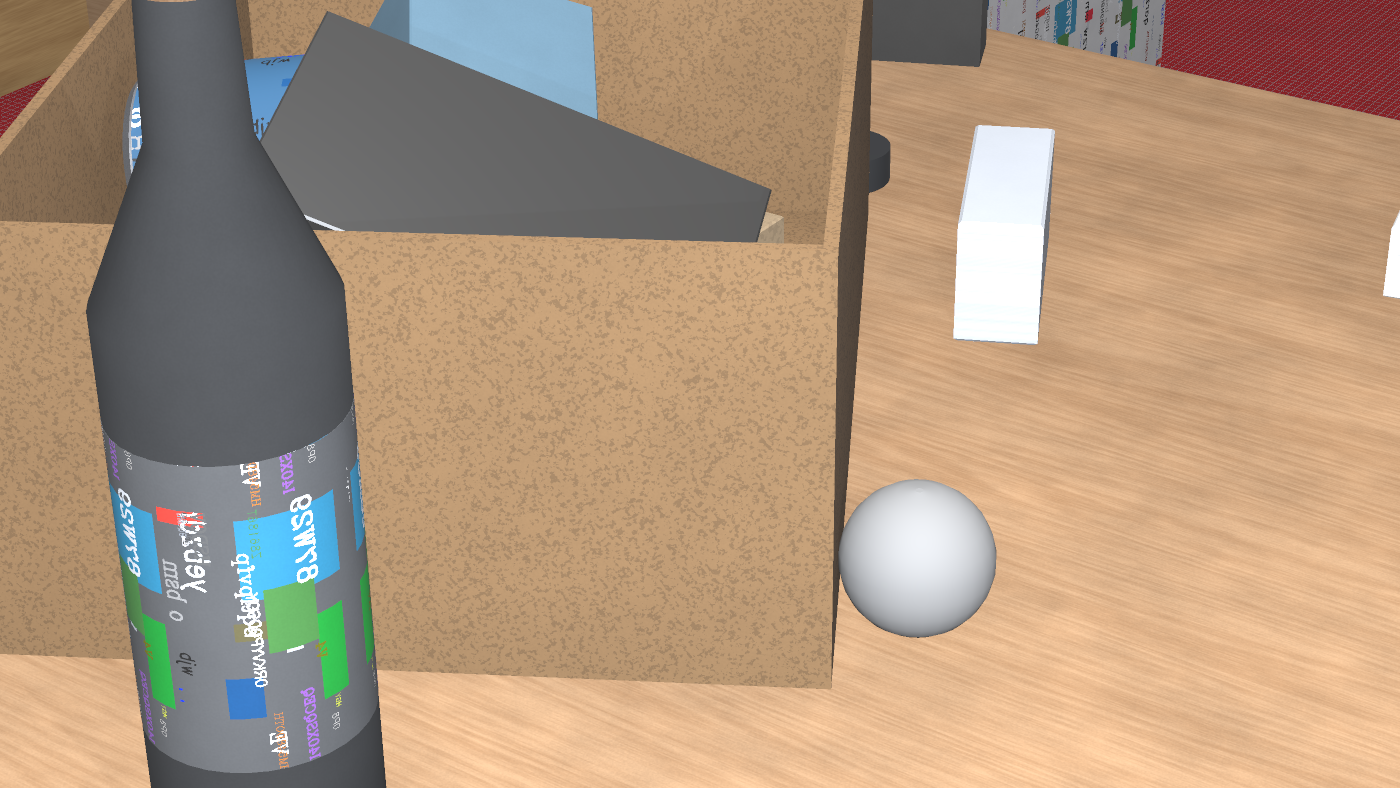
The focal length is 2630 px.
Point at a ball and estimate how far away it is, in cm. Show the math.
Location: (917, 558)
Endpoints: (917, 479), (917, 637)
Size in the image = 637 - 479 = 158 px
Real size ~ 5.6 cm
Distance from the camera = focal length * real size / size in the image = 2630 * 5.6 / 158 = 93.2 cm
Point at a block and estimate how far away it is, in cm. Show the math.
Location: (1004, 235)
Endpoints: (958, 231), (1048, 237)
Size in the image = sqrt((1048 - 958)**2 + (237 - 231)**2) = 90 px
Real size ~ 3.8 cm
Distance from the camera = focal length * real size / size in the image = 2630 * 3.8 / 90 = 111.0 cm
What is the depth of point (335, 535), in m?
0.796
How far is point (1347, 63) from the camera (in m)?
3.834
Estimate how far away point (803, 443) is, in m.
0.876
